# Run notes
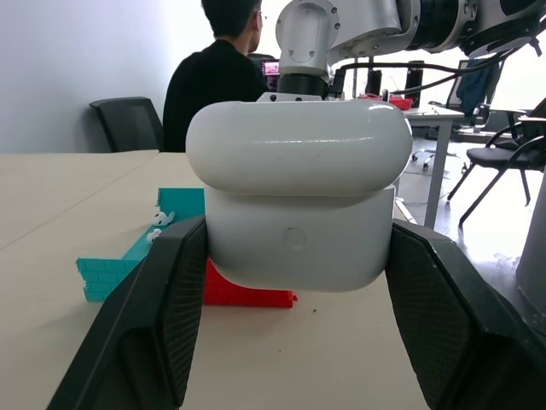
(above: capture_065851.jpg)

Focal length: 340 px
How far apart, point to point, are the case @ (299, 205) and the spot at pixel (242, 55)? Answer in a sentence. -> Going straight from the case @ (299, 205) to the spot at pixel (242, 55) covers 98.2 cm.
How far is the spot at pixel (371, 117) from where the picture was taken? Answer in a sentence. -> Seen from the camera, the spot at pixel (371, 117) lies at a depth of 7.6 cm.
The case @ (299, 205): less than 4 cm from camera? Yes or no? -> No.
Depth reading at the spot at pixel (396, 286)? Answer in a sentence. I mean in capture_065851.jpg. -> In camera coordinates, the spot at pixel (396, 286) has a depth of 8.9 cm.
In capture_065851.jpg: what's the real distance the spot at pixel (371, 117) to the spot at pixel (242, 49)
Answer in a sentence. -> The direct distance between the spot at pixel (371, 117) and the spot at pixel (242, 49) works out to 100.8 cm.
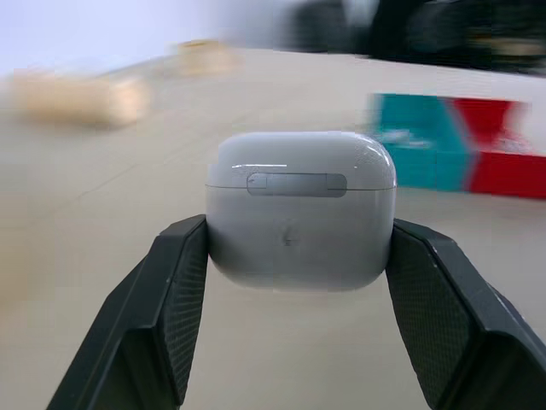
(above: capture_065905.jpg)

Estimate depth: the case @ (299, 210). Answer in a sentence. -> In camera coordinates, the case @ (299, 210) has a depth of 8.9 cm.
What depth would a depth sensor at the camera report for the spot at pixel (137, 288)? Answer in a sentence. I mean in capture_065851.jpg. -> The range from the camera to the spot at pixel (137, 288) is 6.4 cm.
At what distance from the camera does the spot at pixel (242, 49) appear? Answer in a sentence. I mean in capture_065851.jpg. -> Measured from the camera, the spot at pixel (242, 49) is 97.7 cm away.
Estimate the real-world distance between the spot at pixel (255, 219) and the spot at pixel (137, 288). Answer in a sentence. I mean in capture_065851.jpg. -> The actual distance between the spot at pixel (255, 219) and the spot at pixel (137, 288) is close to 3.3 cm.
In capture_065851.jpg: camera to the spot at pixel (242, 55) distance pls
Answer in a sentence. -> The distance between the lens and the spot at pixel (242, 55) is 96.2 cm.
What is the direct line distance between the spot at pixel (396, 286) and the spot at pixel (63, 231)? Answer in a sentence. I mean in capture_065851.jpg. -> The spot at pixel (63, 231) lies at a distance from the spot at pixel (396, 286) of about 43.8 cm.
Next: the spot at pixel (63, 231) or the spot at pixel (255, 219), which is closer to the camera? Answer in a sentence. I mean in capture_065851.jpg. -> Between the spot at pixel (63, 231) and the spot at pixel (255, 219), the one closer to the camera is the spot at pixel (255, 219).
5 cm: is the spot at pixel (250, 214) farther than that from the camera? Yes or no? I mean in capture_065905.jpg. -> Yes.
